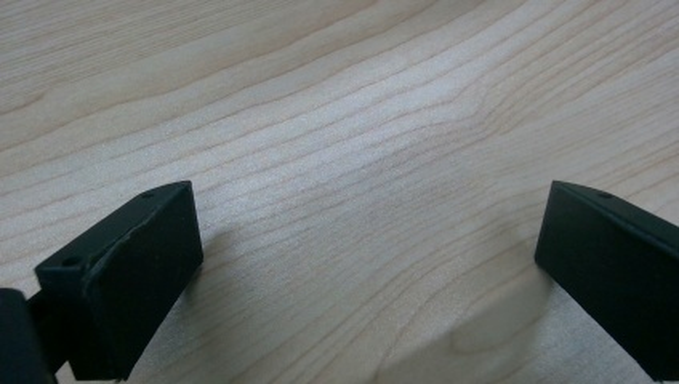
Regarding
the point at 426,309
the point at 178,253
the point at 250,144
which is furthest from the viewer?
the point at 250,144

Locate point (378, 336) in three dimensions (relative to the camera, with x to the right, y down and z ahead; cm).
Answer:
(1.1, 4.0, 9.5)

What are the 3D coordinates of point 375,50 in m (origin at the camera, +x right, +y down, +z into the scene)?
(0.015, -0.058, 0.142)

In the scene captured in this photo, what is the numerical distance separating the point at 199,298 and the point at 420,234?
6.8cm

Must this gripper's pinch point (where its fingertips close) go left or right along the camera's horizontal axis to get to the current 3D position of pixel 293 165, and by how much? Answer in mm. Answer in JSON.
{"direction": "left", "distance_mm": 25}

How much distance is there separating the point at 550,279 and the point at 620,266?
3.6 cm

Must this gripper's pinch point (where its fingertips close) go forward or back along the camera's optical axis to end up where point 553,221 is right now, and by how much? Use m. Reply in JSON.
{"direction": "back", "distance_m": 0.027}

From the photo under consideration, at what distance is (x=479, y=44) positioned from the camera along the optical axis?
0.474ft

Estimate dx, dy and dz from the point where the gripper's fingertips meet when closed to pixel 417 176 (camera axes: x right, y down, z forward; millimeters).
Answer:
(16, -7, 5)

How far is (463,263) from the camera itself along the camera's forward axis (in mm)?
104

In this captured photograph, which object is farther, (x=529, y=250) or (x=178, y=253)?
(x=529, y=250)

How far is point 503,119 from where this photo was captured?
127 mm

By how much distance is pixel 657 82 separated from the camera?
13.7 centimetres

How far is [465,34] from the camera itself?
0.147 meters

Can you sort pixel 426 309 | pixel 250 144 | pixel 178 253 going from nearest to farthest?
pixel 178 253 < pixel 426 309 < pixel 250 144

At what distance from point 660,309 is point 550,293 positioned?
41mm

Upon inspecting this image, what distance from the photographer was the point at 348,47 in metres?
0.142

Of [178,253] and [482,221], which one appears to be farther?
[482,221]

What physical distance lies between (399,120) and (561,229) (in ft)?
0.211

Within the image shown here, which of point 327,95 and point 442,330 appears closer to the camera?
point 442,330

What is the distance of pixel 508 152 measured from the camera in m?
0.121

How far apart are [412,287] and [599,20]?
0.490 ft

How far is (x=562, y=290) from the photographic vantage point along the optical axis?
101 mm

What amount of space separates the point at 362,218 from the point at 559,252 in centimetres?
5.3

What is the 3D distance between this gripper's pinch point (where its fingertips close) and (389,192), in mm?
7

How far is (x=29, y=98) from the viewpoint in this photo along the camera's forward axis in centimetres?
12.8

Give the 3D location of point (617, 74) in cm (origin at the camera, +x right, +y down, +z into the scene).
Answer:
(11.1, -4.7, 13.8)
